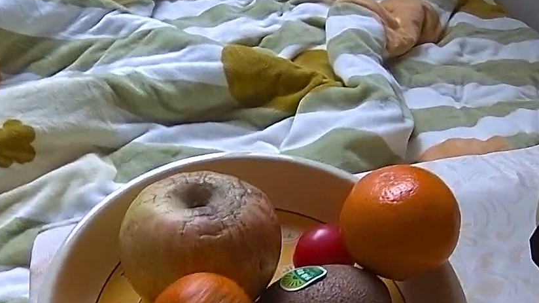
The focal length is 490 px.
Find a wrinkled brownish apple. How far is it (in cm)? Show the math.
Location: (197, 233)
Edges: (118, 241), (280, 231)
Apparent size = sqrt((280 - 118)^2 + (241 - 231)^2) = 162 px
Physical size ≈ 6.8 cm
Distance from the camera = focal length * physical size / apparent size = 490 * 6.8 / 162 = 20.6 cm
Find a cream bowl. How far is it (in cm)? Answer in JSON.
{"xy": [73, 246], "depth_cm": 22.3}
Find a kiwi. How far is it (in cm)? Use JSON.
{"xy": [335, 299], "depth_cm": 19.2}
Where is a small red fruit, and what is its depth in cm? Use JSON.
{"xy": [321, 244], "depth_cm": 23.2}
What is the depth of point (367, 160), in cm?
50.7
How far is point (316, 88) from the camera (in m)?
0.609
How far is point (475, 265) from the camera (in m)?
0.257
